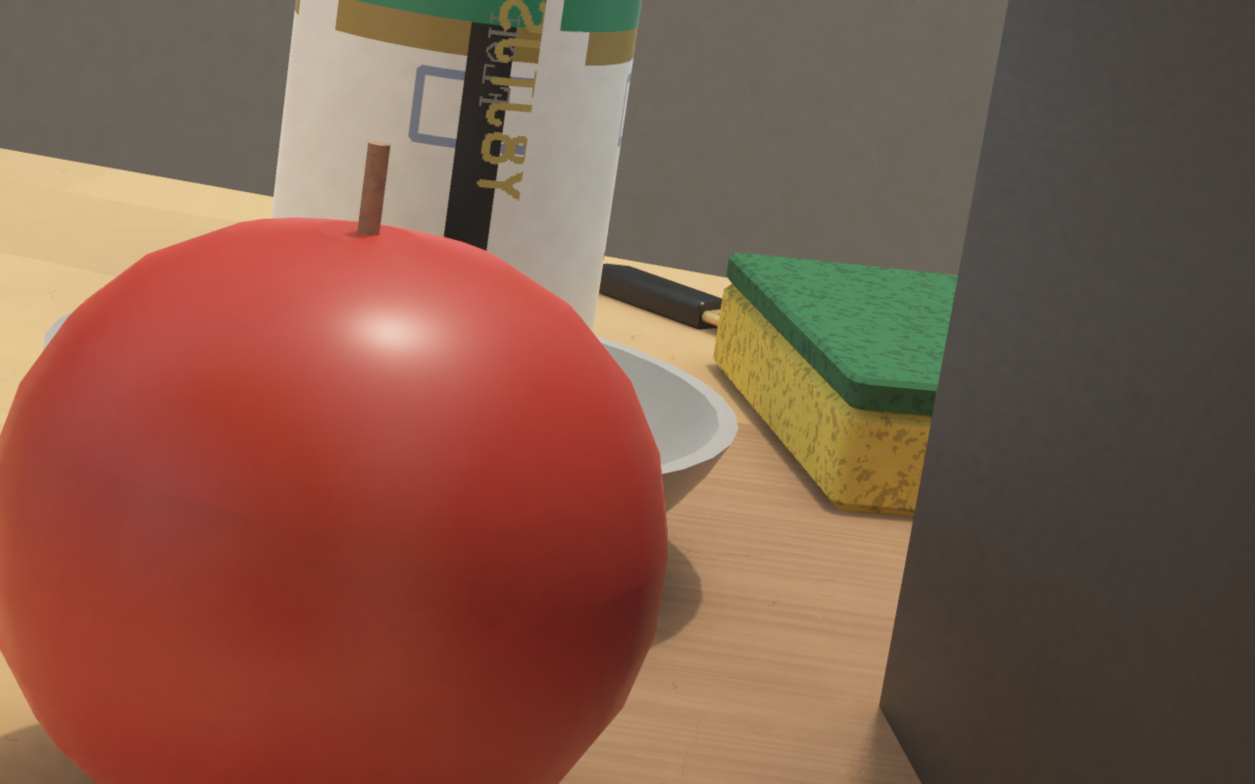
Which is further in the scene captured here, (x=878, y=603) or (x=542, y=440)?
(x=878, y=603)

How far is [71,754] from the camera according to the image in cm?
27.8

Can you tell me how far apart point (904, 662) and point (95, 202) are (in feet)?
1.052

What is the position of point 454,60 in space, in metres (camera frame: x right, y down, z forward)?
(-0.033, -0.062, 0.481)

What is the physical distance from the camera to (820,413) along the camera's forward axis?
0.468m

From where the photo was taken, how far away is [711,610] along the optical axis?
397 millimetres

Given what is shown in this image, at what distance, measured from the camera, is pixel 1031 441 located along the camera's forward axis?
311 mm

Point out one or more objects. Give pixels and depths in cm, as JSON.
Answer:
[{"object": "plug", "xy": [660, 296], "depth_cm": 58.6}]

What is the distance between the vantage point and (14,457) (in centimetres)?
27.5

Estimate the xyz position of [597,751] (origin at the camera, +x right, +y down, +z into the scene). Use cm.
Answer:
(-0.4, 4.7, 33.7)

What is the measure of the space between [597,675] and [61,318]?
6.23 inches

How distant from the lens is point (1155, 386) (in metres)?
0.272

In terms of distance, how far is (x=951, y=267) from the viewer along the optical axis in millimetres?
2908

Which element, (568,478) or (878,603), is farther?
(878,603)

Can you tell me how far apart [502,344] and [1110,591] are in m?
0.071

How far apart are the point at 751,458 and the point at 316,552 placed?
234 mm

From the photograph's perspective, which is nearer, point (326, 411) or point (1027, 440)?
point (326, 411)

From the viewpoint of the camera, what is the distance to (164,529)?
0.258 meters
